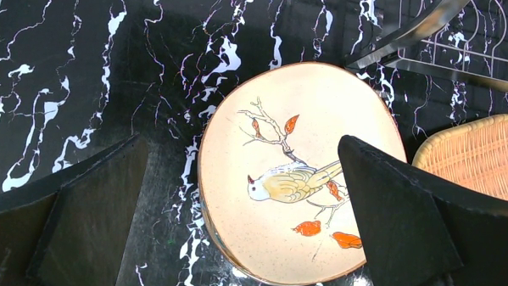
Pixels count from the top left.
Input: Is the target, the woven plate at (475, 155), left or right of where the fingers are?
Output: Right
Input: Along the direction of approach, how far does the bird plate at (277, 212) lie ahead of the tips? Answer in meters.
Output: Approximately 0.04 m
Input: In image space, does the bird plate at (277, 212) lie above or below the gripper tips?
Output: Below
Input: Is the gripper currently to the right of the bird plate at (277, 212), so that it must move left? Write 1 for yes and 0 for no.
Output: 0
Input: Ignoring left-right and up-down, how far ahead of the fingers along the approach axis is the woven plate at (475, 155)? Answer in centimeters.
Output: Approximately 13 cm
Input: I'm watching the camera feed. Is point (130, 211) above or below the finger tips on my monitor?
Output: Below
